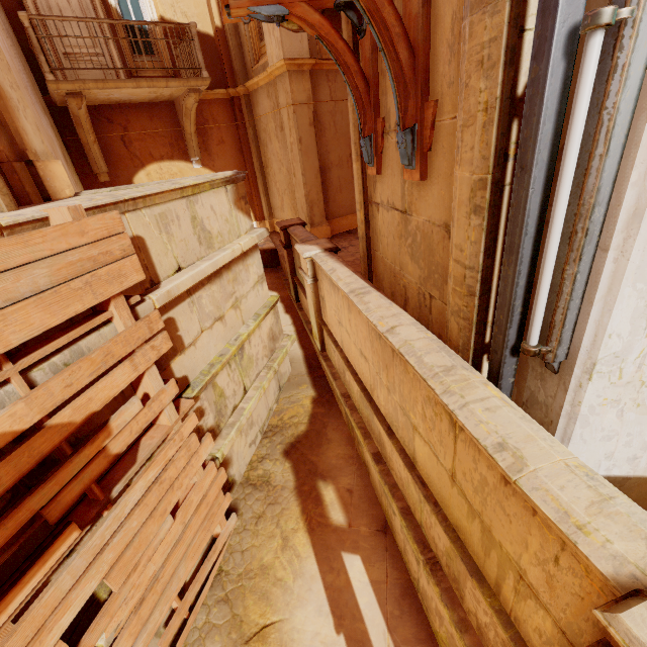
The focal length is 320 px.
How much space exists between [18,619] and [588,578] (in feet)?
11.1

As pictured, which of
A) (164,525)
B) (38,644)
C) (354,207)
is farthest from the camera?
(354,207)

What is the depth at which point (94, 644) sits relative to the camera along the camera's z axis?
2480 millimetres

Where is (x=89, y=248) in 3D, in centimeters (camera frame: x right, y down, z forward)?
(-174, -56, 241)

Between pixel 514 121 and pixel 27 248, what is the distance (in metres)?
2.91

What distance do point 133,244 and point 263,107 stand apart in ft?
30.0

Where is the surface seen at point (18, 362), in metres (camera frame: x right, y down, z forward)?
(-1.95, 0.25, 2.07)

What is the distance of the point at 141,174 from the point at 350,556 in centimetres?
1119

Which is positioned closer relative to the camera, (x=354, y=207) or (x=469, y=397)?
(x=469, y=397)

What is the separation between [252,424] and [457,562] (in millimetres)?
3608

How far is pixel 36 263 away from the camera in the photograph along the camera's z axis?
6.81 ft

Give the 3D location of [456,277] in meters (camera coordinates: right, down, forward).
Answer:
(0.89, -0.31, 2.18)

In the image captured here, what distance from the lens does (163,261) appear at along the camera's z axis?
3.49 metres

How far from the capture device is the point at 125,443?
8.97 feet

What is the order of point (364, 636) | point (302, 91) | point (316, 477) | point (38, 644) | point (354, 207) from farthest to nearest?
point (354, 207) > point (302, 91) > point (316, 477) > point (364, 636) > point (38, 644)

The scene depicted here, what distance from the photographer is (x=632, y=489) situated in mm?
2139

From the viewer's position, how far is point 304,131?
29.3 ft

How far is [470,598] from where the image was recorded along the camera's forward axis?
2289 mm

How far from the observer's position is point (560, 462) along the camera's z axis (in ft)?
4.78

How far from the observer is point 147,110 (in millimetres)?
9484

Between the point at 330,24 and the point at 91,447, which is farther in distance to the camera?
the point at 330,24

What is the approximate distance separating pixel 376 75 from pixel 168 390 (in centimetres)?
361

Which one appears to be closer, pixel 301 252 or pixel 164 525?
pixel 164 525
